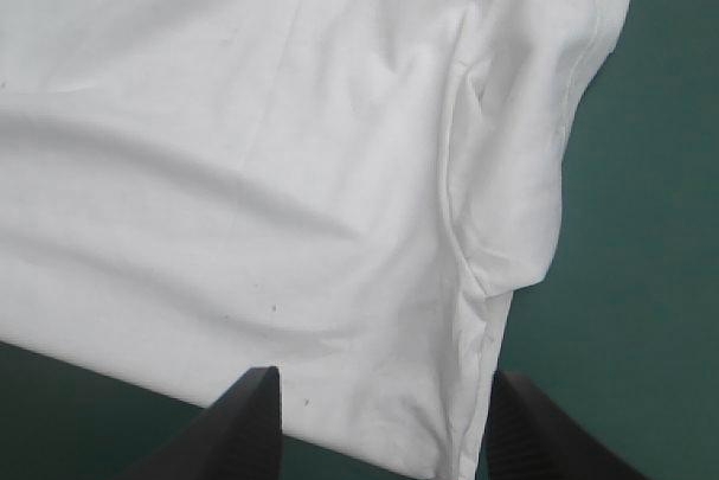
**Give me the fingertip distance to the T-shirt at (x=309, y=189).**
20.6cm

